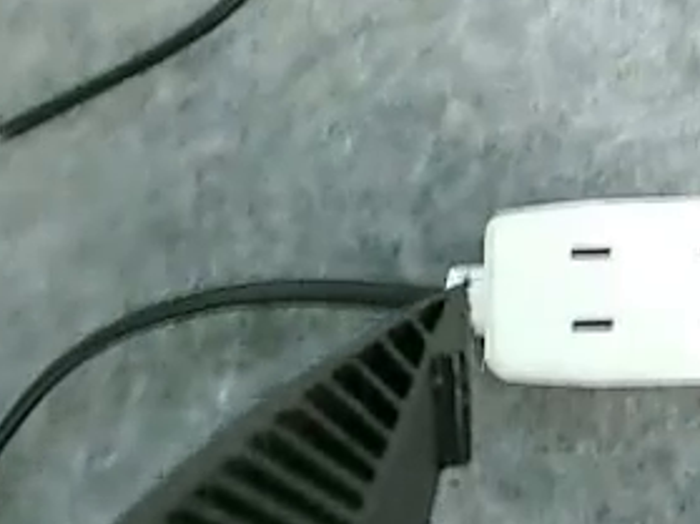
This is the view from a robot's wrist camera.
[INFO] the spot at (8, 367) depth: 235 mm
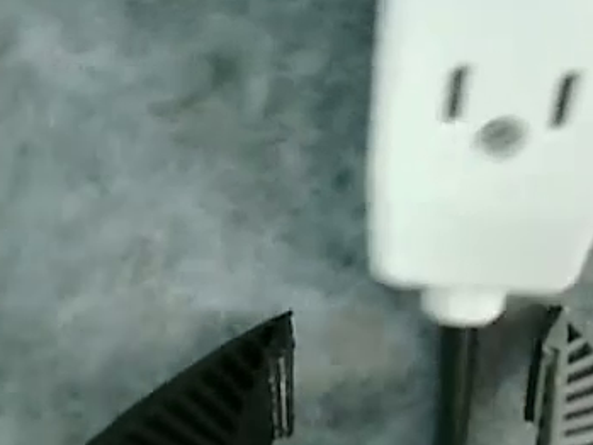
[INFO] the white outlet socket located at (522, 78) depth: 83 mm
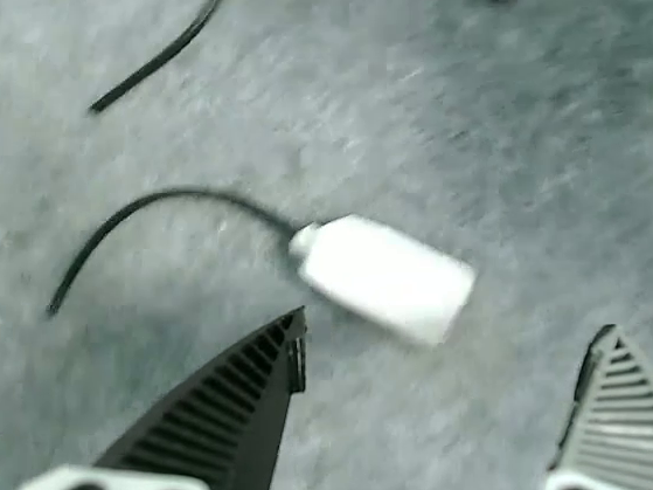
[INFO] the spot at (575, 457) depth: 82 mm
